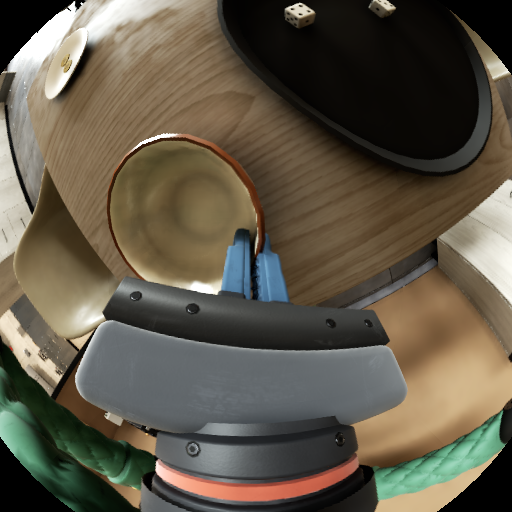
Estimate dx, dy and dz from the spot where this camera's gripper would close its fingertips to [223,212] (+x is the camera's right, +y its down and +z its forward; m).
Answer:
(-0.026, -0.029, 0.021)

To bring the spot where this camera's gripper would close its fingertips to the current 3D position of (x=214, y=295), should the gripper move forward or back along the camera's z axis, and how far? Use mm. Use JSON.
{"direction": "back", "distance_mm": 87}

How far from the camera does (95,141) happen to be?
5.96 inches

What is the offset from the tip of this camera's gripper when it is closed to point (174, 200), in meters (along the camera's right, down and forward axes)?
(-0.077, -0.043, 0.019)

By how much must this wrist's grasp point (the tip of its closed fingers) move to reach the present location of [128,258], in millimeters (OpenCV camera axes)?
(-109, 14, -10)

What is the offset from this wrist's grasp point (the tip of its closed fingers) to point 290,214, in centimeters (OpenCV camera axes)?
(3.9, -2.9, 3.0)

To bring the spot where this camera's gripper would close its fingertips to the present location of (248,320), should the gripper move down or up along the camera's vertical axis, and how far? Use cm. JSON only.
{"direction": "down", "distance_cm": 3.3}

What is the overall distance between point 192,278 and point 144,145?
0.12 metres

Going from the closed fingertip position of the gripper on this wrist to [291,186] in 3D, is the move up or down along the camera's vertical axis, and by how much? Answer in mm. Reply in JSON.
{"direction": "up", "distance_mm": 54}

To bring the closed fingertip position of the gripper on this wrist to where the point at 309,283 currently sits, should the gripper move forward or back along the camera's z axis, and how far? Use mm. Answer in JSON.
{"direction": "forward", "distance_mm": 68}

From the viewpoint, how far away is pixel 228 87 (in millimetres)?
125

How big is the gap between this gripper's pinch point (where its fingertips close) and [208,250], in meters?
0.05

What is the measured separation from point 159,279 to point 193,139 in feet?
0.41

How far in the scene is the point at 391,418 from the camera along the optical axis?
45.0 cm

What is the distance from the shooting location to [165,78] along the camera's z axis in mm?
118

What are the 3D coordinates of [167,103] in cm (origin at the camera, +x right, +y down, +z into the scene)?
(-9.0, -15.6, 13.3)

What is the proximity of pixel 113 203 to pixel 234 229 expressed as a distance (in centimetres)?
11.1

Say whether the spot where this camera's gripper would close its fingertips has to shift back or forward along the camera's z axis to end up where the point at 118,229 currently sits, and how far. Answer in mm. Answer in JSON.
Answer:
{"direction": "back", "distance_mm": 20}

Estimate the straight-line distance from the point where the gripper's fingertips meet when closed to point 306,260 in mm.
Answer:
82

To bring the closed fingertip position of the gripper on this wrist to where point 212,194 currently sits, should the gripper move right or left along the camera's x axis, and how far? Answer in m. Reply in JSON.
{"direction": "left", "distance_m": 0.036}
